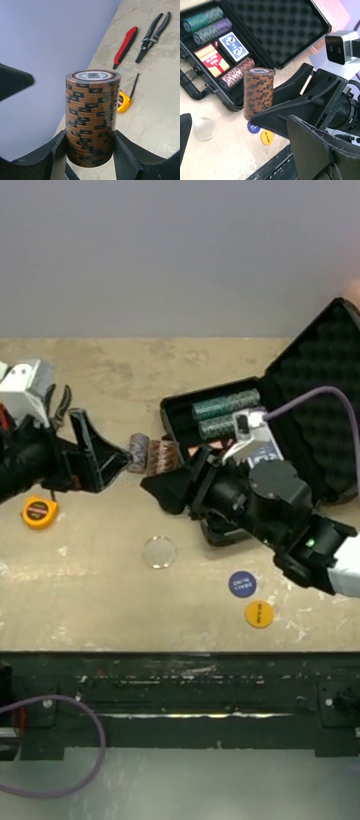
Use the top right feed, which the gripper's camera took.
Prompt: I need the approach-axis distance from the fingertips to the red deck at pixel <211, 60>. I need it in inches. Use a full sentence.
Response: Along where the gripper points, the separation between its tips and the red deck at pixel <211, 60> is 12.0 inches.

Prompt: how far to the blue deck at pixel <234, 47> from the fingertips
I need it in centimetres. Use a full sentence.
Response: Measured from the fingertips, the blue deck at pixel <234, 47> is 42.6 centimetres away.

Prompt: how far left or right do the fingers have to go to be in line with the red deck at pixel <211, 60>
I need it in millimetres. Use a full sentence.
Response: To be in line with the red deck at pixel <211, 60>, the fingertips should slide 97 millimetres to the left.

